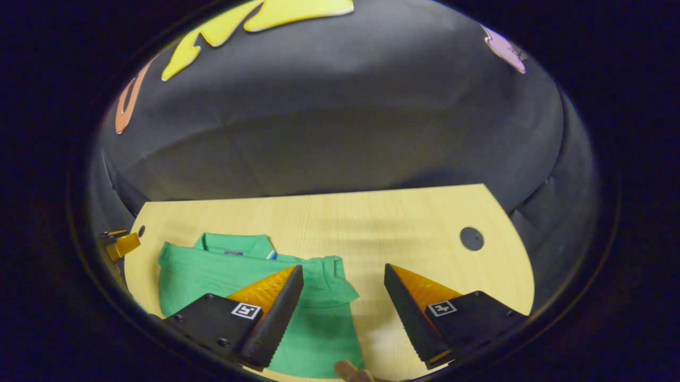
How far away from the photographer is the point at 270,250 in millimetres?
227

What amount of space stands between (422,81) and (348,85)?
0.101m

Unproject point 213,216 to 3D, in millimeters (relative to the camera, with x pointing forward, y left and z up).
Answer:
(287, 275, -51)

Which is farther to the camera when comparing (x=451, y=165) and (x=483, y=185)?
(x=483, y=185)

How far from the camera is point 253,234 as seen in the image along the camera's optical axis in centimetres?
26.0

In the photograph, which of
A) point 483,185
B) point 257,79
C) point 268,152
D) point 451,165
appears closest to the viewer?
point 257,79

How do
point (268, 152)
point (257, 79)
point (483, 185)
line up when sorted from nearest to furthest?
point (257, 79)
point (268, 152)
point (483, 185)

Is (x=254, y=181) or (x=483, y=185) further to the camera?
(x=483, y=185)

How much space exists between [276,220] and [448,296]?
0.279 metres

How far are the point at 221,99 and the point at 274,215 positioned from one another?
0.245 m

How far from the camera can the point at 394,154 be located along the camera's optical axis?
0.262m

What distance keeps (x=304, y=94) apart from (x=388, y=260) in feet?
0.910

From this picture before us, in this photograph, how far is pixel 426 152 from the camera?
0.844 ft

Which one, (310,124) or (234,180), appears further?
(234,180)

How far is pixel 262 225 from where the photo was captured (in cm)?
27.5

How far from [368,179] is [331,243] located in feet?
0.480

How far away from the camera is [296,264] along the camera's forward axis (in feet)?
0.711

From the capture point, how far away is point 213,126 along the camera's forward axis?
0.188 m

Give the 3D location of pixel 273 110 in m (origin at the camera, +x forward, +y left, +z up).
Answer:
(0.189, 0.091, 0.131)

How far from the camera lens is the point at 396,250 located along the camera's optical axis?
231mm

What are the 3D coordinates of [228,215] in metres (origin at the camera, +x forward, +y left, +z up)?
(0.293, 0.231, -0.045)

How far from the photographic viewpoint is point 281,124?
20.9 cm

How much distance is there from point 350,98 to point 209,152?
254mm
